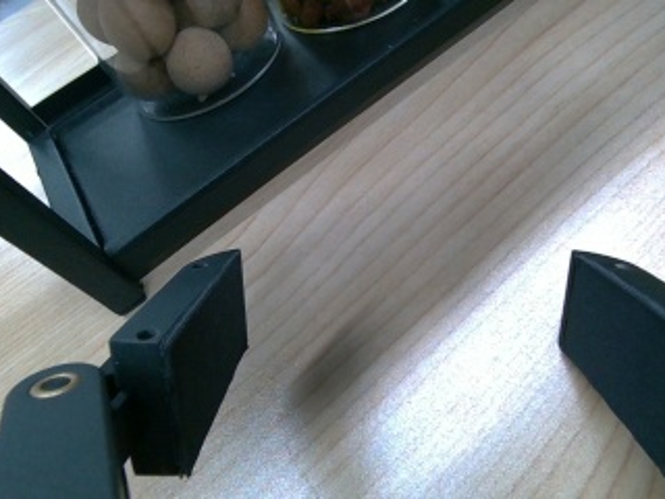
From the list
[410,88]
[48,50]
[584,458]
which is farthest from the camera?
[48,50]

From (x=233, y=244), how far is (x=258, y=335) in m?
0.054

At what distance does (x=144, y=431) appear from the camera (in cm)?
8.3

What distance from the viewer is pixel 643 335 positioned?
0.077 m

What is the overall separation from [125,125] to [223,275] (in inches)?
8.93

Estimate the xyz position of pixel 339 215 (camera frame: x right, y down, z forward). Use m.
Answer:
(0.004, -0.016, 0.217)

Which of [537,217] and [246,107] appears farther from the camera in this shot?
[246,107]

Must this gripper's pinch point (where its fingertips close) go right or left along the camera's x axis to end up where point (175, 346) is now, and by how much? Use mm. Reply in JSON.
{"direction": "left", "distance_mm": 45}

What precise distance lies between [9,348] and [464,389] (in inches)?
8.76

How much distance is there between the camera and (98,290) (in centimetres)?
21.1

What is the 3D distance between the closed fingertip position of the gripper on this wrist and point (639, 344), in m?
0.053

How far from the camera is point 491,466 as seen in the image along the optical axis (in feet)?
0.458

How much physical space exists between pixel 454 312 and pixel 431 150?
8.8 centimetres

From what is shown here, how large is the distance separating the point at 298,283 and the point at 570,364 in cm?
11.3

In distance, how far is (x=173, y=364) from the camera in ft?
0.261

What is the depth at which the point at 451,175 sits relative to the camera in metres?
0.208

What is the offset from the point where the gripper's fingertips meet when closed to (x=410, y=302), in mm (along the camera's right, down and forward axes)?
(14, 14, 67)

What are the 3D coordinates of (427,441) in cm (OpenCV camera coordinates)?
(3.2, 6.5, 15.0)

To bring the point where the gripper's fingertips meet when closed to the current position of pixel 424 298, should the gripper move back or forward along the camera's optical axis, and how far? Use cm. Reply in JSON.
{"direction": "forward", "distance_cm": 6.6}

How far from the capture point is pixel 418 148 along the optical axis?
0.224 meters

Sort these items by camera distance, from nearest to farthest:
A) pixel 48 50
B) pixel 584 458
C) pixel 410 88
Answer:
1. pixel 584 458
2. pixel 410 88
3. pixel 48 50

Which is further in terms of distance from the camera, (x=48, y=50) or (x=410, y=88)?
(x=48, y=50)

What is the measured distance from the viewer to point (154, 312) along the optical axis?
88 millimetres

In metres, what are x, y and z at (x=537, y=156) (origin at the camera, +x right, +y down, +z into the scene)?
(0.093, -0.042, 0.199)

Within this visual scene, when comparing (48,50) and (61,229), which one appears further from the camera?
(48,50)

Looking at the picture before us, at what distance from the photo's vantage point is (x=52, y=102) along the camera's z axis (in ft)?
1.007

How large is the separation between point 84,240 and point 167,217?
0.116ft
